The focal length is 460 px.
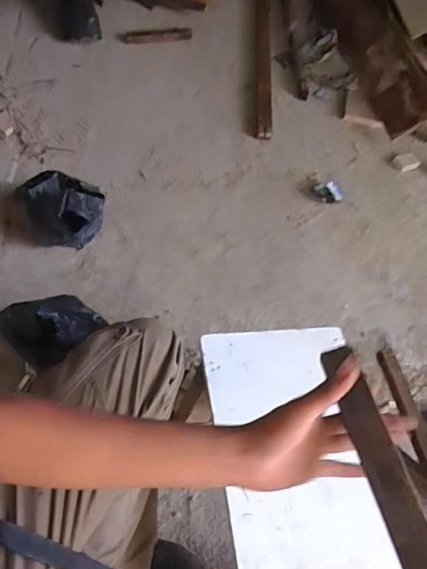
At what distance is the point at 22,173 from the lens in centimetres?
115.1

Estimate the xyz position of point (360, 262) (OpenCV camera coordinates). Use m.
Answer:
(0.329, -0.037, 1.167)

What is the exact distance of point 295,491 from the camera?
586 mm

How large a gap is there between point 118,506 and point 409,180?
3.722 feet

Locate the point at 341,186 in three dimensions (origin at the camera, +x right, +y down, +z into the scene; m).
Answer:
(0.312, -0.235, 1.318)

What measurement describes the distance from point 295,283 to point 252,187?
0.307 metres

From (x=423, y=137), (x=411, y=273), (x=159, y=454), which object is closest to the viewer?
(x=159, y=454)

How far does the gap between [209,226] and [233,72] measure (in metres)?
0.613

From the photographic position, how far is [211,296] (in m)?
1.023

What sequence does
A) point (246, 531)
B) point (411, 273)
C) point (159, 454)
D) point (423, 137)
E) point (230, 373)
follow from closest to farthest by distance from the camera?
point (159, 454) < point (246, 531) < point (230, 373) < point (411, 273) < point (423, 137)

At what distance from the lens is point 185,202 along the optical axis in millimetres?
1199

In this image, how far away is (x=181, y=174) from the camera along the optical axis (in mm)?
1229

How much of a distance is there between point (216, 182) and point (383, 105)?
58.0 cm

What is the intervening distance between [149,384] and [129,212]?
26.09 inches

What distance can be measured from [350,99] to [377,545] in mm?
1290

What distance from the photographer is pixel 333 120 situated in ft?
4.855

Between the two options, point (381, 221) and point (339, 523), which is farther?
point (381, 221)

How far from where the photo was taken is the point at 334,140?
4.650ft

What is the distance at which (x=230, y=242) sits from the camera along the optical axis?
1.161 meters

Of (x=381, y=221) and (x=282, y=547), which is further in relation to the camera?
(x=381, y=221)

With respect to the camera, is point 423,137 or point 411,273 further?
point 423,137

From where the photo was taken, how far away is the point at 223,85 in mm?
1518

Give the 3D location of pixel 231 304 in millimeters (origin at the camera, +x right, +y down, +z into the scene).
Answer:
(32, 51, 1012)
